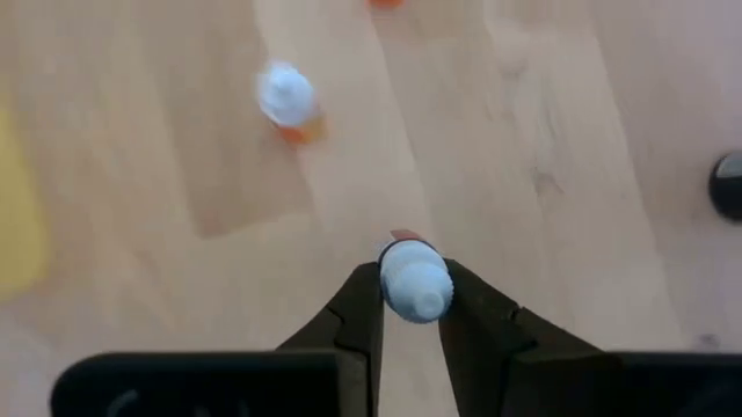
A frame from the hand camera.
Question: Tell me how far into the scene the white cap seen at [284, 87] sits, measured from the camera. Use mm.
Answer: 112 millimeters.

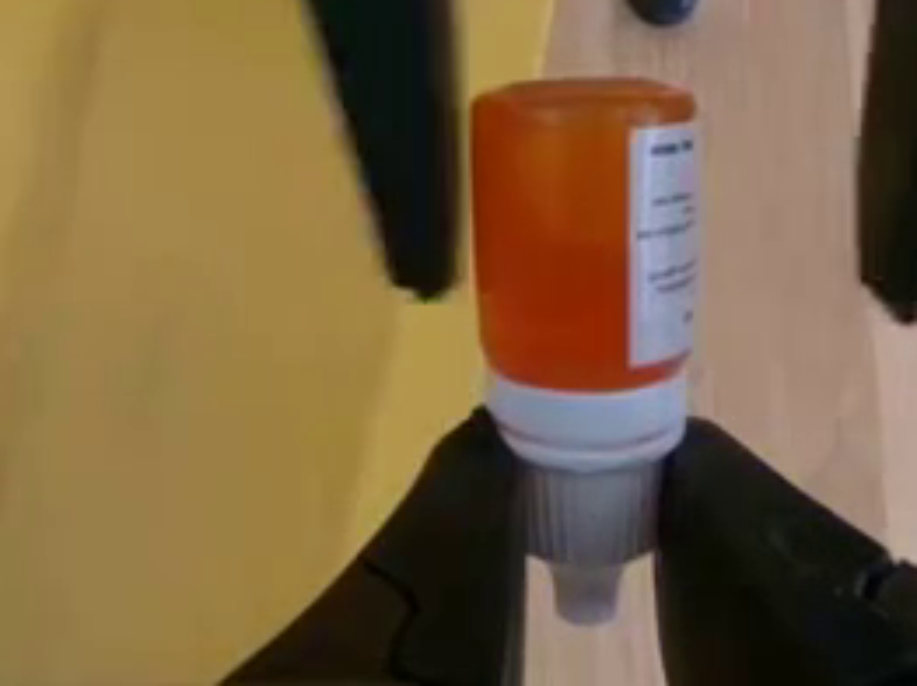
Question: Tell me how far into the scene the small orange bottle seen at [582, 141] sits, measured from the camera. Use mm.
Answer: 91 millimeters.

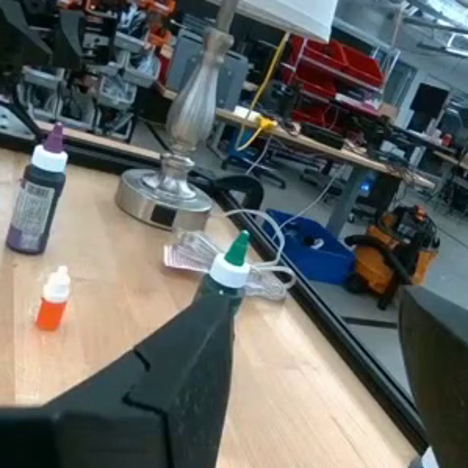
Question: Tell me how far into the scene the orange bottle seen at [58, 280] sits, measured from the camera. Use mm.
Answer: 361 millimeters.

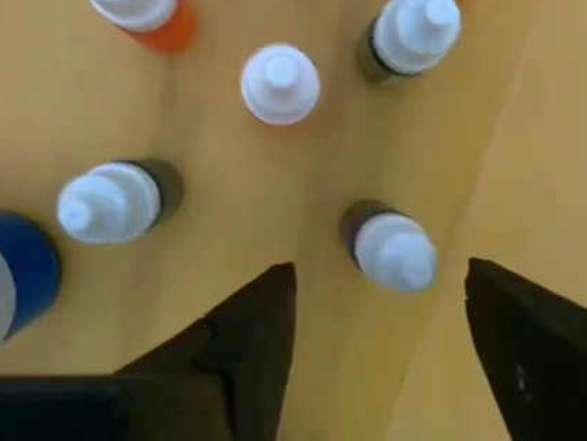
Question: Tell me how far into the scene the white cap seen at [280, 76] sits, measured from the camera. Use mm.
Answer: 93 millimeters.

